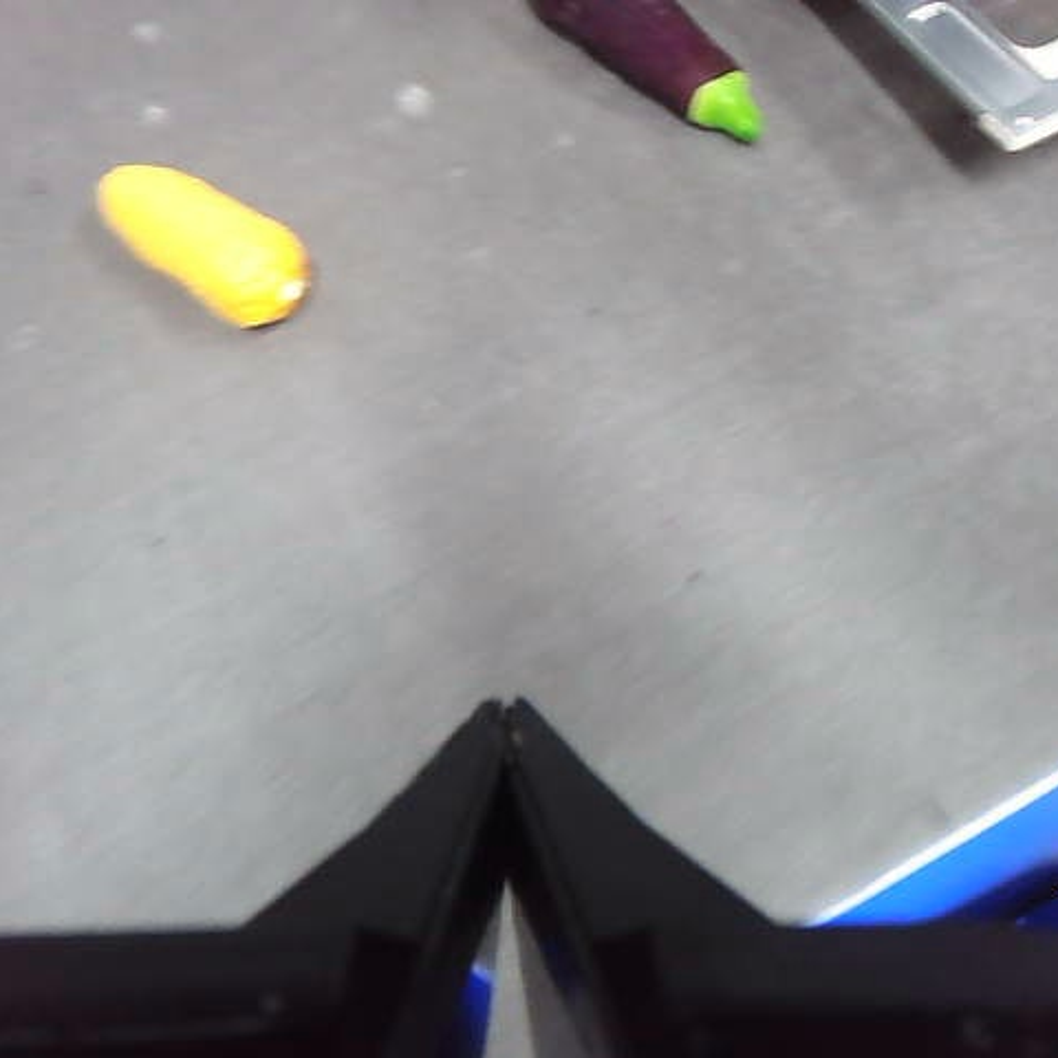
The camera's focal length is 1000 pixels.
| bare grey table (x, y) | (444, 486) |
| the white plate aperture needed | Can't see any white plate |
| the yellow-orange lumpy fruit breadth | 4.7 cm |
